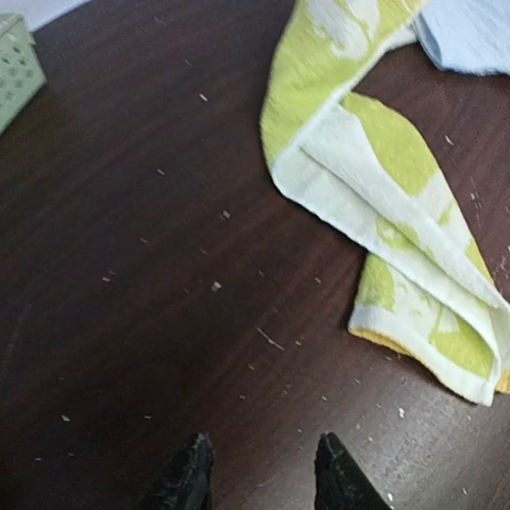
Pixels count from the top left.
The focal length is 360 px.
Q1. what depth is the light blue towel located at (x=468, y=36) at
Use cm. Leave out the unit.
A1. 28.7

Q2. What left-right shift would put the TCP in line with the light blue towel located at (x=468, y=36)? Use cm. Leave out the unit. Use signs: + is right.
A2. 22.3

